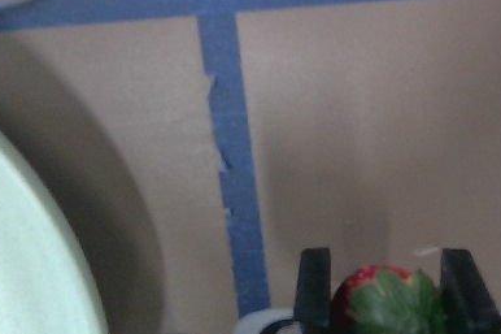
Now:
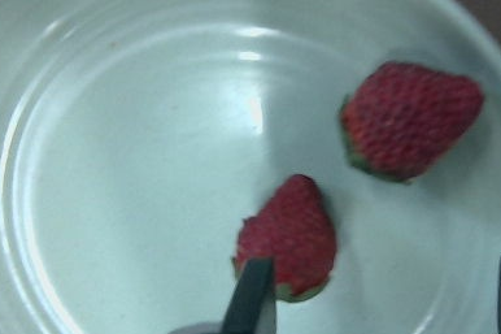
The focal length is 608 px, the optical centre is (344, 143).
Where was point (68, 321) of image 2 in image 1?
out of view
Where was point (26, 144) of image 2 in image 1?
out of view
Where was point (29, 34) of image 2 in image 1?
out of view
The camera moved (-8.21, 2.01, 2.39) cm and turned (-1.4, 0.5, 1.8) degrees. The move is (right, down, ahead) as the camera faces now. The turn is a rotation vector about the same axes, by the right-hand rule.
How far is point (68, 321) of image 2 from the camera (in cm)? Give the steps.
Match in image 1: out of view, so can't triangulate
Depth by eye ≈ 20.7 cm
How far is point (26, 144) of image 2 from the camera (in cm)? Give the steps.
Match in image 1: out of view, so can't triangulate
Depth by eye ≈ 18.4 cm
